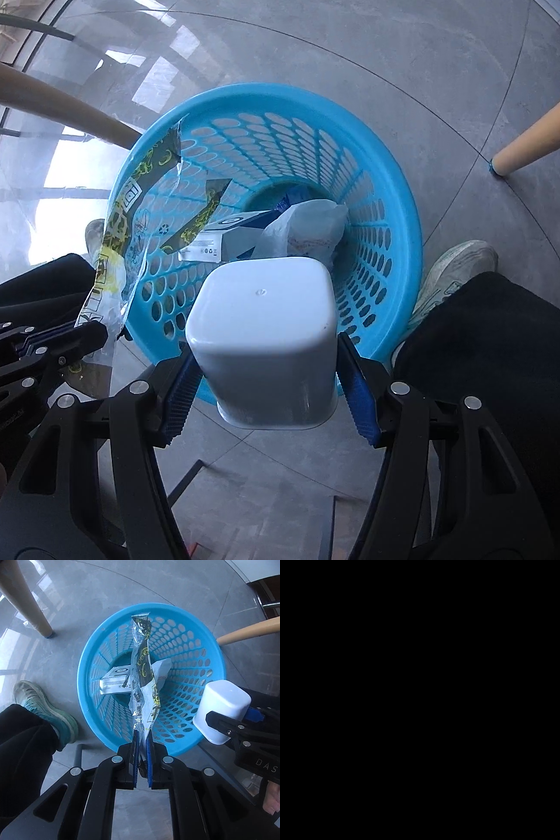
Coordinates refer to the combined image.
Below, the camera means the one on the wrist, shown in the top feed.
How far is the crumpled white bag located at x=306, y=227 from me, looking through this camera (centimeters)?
26.7
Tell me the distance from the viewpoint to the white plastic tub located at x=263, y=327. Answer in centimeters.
9.2
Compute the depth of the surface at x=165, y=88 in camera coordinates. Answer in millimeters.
393
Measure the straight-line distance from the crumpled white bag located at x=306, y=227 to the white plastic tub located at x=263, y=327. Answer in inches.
7.5
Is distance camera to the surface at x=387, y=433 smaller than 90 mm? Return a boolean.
true
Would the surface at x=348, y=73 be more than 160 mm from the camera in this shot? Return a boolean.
true
